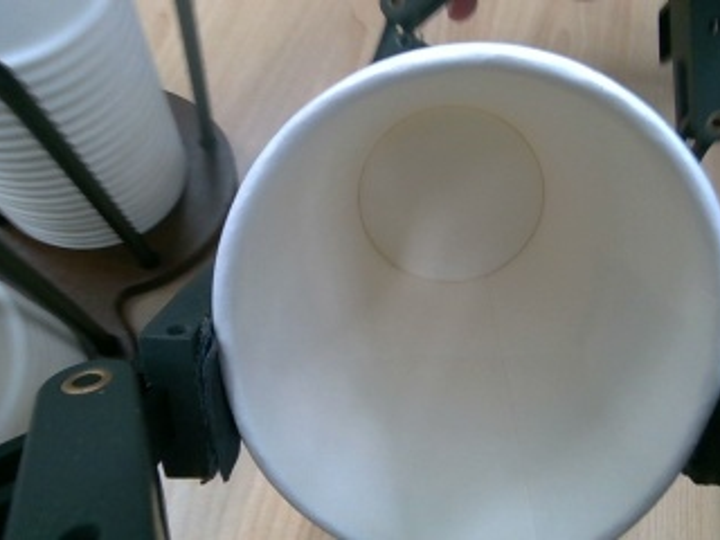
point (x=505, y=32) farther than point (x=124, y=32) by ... 160 mm
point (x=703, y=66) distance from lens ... 117 mm
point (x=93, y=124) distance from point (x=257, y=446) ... 131 mm
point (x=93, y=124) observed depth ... 152 mm
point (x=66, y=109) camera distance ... 142 mm
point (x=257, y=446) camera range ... 65 mm
